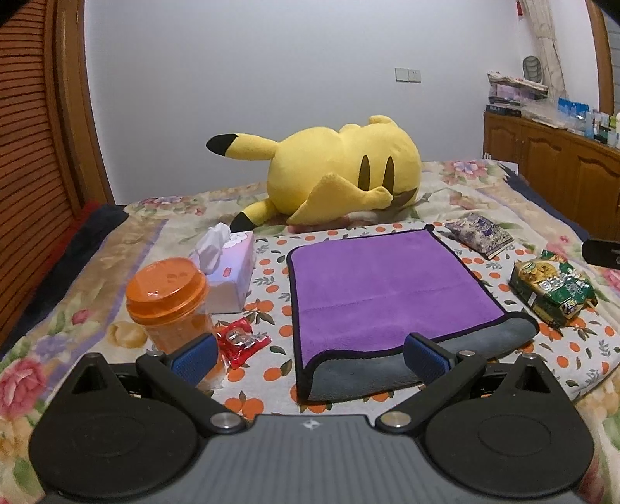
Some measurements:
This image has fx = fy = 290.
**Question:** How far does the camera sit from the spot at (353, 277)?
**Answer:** The depth is 45.8 cm.

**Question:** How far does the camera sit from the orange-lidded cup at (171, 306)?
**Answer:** The depth is 22.3 cm.

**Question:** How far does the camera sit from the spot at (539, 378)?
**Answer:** The depth is 7.0 cm.

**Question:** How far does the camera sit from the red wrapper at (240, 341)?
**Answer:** The depth is 34.2 cm.

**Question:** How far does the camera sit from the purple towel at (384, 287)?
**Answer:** The depth is 43.0 cm.

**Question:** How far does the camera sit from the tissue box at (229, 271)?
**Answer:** The depth is 40.0 cm.

